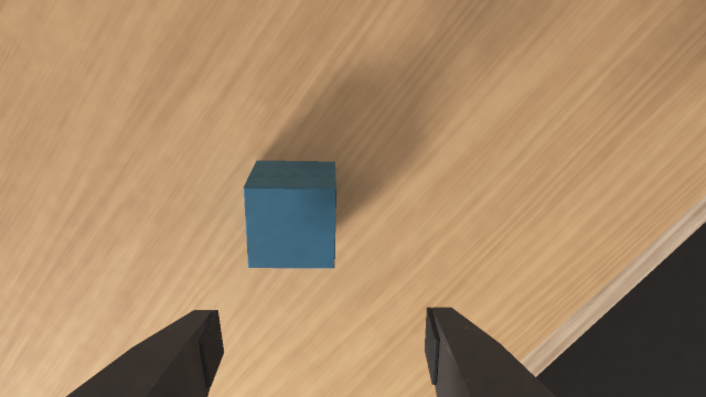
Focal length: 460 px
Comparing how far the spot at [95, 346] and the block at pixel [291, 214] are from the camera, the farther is the spot at [95, 346].
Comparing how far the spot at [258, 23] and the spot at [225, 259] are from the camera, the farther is the spot at [225, 259].
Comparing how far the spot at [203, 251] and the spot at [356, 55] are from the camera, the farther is the spot at [203, 251].
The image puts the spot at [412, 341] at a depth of 21.7 cm.
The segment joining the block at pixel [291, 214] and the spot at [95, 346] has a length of 12.6 cm.
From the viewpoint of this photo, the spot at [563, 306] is 21.4 cm away.
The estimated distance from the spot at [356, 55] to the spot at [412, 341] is 13.2 cm.
